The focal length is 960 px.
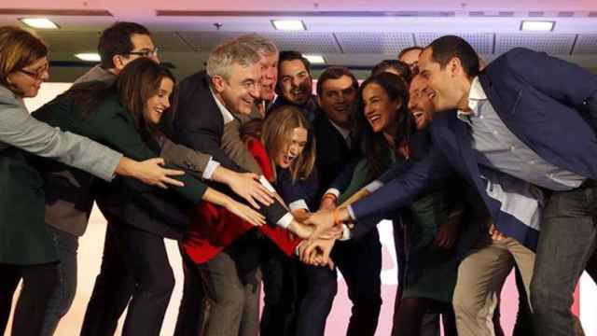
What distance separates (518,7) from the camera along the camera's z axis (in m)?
6.99

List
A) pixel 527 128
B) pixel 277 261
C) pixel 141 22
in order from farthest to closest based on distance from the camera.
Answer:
pixel 141 22
pixel 277 261
pixel 527 128

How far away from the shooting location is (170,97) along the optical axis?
3615 mm

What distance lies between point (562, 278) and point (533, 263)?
31 cm

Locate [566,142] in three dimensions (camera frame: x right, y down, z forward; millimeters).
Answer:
(888, -85, 3172)

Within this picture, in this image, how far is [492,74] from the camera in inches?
129

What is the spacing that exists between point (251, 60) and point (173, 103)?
357 mm

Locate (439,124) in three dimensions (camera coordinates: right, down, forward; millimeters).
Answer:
(513, -158, 3479)

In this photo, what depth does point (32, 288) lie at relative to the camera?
3.27 meters

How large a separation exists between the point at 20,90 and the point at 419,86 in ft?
5.07

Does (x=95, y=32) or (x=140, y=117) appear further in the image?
(x=95, y=32)

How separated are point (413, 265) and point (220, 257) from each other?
817 millimetres

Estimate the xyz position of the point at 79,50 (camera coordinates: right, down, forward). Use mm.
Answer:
(-2047, -1096, 8961)

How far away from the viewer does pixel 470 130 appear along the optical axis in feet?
11.2

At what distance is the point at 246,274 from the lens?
3.69 m

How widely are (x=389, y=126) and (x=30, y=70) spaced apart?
153cm

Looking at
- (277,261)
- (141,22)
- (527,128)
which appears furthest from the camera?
(141,22)

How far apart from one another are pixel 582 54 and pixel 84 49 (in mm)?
4498

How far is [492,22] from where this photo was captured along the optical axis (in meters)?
7.36

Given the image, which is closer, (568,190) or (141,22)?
(568,190)

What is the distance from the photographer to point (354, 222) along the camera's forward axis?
3.85 meters

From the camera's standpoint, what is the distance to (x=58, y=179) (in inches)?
139
